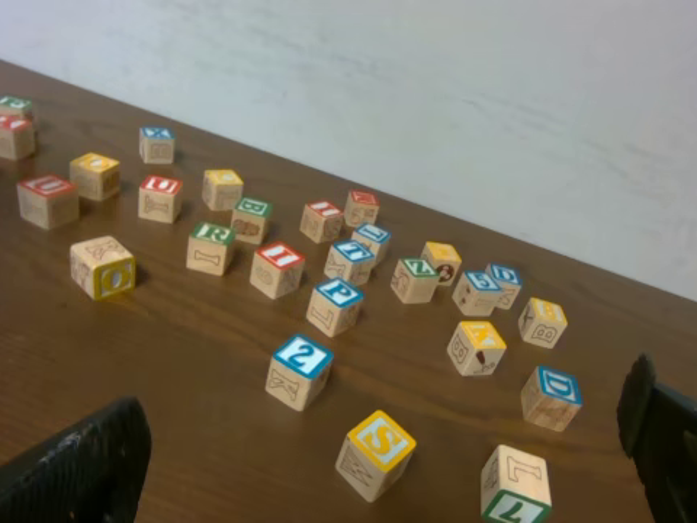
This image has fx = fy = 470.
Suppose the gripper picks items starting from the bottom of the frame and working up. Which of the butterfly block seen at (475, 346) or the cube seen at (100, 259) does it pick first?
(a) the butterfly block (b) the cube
(a)
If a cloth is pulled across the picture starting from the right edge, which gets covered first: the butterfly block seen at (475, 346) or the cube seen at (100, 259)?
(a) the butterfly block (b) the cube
(a)
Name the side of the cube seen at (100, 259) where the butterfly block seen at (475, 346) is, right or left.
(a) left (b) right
(b)
